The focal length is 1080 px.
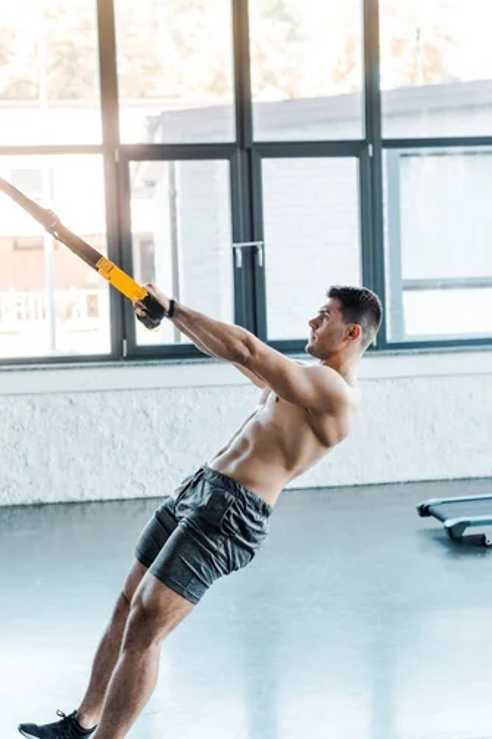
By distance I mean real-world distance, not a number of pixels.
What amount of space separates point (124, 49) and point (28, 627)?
13.0 feet

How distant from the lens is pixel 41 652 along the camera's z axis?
368 centimetres

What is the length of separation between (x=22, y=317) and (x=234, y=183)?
1.55m

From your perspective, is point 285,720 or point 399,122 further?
point 399,122

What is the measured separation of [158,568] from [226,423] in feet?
13.8

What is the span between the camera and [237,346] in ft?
7.88

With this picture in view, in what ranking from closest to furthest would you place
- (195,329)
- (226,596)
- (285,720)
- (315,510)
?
(195,329)
(285,720)
(226,596)
(315,510)

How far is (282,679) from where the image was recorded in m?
3.37

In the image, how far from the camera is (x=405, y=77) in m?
6.94

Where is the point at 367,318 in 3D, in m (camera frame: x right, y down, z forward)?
(0.31, -0.13, 2.76)

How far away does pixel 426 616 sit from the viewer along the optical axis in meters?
4.01

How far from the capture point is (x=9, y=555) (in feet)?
16.9

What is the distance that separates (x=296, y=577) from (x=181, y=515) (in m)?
2.07

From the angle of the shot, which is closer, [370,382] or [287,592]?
[287,592]

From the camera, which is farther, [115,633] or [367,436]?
[367,436]

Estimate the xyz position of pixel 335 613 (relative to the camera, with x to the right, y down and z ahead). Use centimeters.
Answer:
(34, 92, 408)

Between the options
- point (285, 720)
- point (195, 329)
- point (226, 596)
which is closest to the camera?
point (195, 329)

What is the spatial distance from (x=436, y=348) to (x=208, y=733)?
4370mm

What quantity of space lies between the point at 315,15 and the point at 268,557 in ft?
11.9

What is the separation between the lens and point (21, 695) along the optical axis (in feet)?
10.8

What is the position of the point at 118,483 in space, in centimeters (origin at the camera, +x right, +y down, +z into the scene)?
(-78, 70, 661)

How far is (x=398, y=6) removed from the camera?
6932 mm

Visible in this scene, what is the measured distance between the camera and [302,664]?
3.51 m
